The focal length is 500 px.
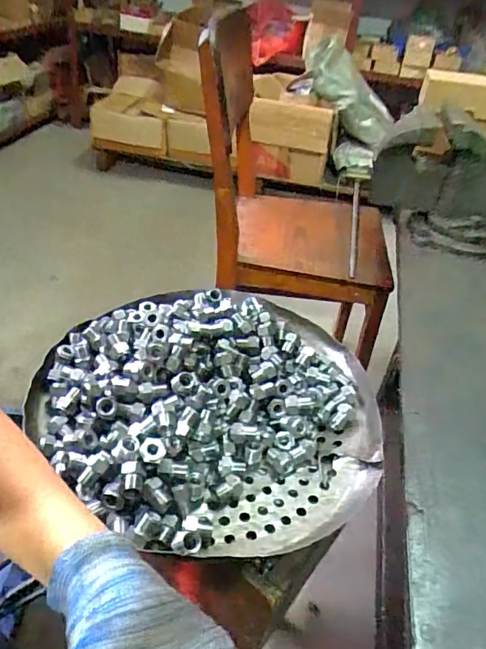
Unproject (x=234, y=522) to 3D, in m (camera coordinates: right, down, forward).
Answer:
(-0.008, 0.191, 0.484)

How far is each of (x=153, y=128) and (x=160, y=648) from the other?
261.1 cm

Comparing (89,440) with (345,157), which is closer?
(89,440)

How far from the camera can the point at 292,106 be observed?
87.44 inches

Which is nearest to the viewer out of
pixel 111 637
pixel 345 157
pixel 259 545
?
pixel 111 637

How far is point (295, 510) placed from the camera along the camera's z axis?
19.75 inches

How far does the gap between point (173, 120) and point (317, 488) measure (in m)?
2.279

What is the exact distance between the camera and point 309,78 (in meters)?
2.284

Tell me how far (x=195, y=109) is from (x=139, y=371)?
209.5cm

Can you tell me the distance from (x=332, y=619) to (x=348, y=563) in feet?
0.336

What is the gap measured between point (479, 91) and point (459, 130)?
205 millimetres

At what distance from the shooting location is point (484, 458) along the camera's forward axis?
51.4 cm

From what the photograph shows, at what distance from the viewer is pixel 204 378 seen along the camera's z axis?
1.861 feet

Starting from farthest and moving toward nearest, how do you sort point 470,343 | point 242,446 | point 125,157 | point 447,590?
point 125,157 → point 470,343 → point 242,446 → point 447,590

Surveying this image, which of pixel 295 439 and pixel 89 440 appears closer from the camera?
pixel 89 440

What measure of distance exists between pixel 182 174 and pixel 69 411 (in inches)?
88.95

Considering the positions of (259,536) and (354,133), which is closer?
(259,536)

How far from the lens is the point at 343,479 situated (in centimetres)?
53.0

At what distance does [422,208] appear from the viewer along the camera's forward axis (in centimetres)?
91.3

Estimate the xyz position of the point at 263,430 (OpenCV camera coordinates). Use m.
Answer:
(0.022, 0.116, 0.548)

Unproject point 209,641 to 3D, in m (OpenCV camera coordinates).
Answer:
(-0.016, 0.148, 0.234)

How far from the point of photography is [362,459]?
537 millimetres

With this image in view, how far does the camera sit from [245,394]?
0.556 m
